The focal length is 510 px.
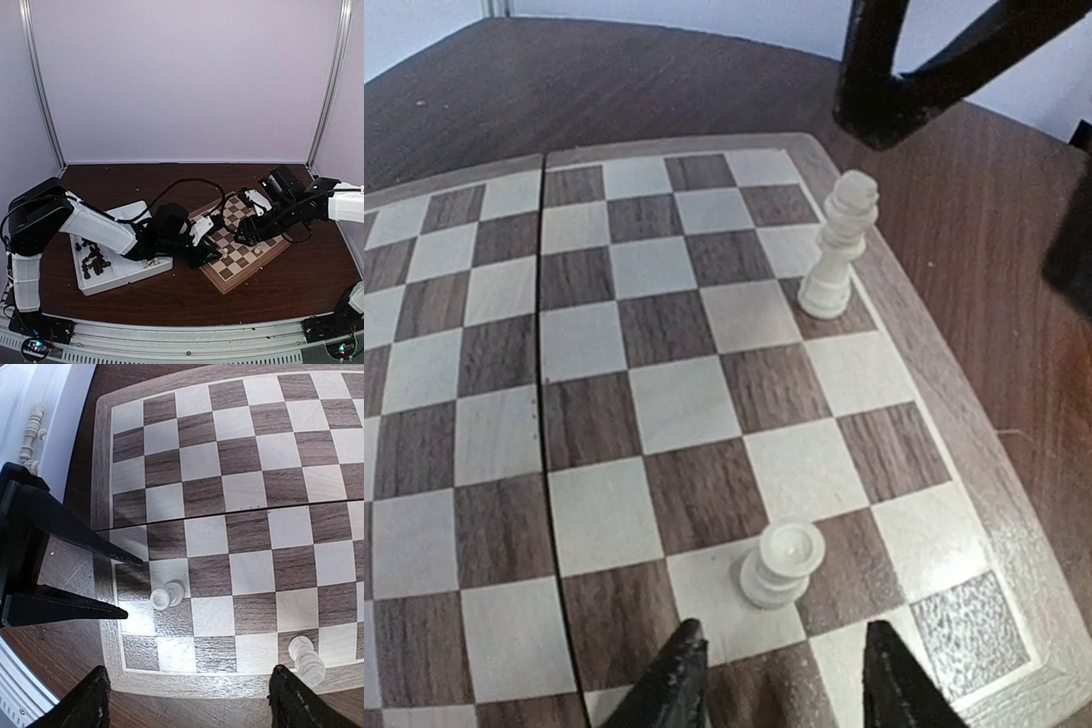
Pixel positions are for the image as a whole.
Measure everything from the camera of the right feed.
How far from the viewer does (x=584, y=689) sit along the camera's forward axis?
104 mm

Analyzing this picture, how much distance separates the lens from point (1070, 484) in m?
0.170

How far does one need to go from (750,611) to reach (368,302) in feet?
0.601

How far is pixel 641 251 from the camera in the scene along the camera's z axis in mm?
194

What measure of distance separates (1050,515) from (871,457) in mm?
86

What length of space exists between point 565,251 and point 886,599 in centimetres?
16.6

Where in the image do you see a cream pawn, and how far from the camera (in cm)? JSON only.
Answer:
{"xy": [783, 564], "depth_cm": 10.1}

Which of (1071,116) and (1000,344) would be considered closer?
(1000,344)

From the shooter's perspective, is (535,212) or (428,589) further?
(535,212)

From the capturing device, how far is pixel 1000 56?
93mm

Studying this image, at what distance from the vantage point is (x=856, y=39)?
87 millimetres

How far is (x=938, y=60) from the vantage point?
9.6 centimetres

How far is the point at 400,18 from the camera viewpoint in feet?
1.305

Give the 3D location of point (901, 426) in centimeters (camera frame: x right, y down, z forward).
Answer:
(5.5, 2.0, 15.5)

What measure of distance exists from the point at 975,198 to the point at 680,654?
1.009ft

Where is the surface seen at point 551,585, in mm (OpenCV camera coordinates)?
(-47, 57, 120)

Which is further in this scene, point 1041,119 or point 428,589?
point 1041,119

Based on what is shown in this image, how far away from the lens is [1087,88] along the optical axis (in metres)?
0.376
